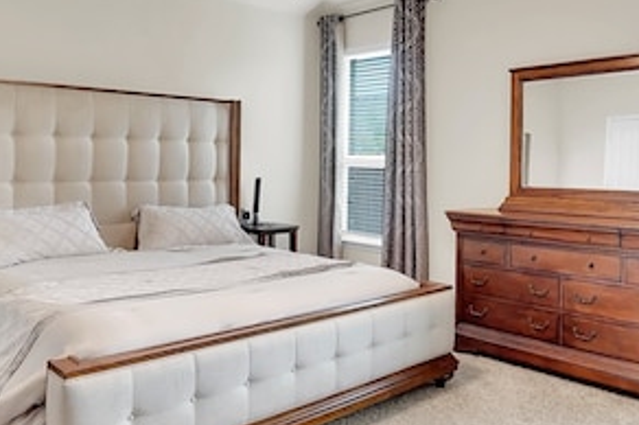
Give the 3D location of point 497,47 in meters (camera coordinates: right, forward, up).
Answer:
(1.28, 4.49, 1.18)

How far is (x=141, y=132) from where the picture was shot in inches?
186

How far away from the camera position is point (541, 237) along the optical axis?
3.75 meters

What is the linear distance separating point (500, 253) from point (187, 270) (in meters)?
1.88

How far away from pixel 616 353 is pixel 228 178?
3082 millimetres

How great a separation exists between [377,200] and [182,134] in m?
1.71

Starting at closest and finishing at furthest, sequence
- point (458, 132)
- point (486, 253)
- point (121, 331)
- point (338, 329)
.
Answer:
1. point (121, 331)
2. point (338, 329)
3. point (486, 253)
4. point (458, 132)

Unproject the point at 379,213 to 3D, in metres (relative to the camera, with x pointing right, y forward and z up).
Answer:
(0.53, 5.55, 0.00)

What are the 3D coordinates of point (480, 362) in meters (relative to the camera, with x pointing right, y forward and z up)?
(1.01, 4.04, -0.92)

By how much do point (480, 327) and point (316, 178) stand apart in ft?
7.64

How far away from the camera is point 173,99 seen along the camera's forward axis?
4.86 m

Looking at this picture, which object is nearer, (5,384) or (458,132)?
(5,384)

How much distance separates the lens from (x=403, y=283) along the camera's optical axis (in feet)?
11.5

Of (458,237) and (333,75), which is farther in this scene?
(333,75)

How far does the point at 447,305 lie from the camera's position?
138 inches

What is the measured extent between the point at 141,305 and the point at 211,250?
1456mm

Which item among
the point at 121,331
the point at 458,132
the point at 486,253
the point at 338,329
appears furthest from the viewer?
the point at 458,132

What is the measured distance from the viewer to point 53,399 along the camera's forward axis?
228 cm

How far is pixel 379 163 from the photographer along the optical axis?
5494 mm

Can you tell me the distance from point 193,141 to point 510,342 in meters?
2.71

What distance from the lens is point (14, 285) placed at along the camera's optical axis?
10.7 ft

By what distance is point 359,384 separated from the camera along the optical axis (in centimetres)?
316
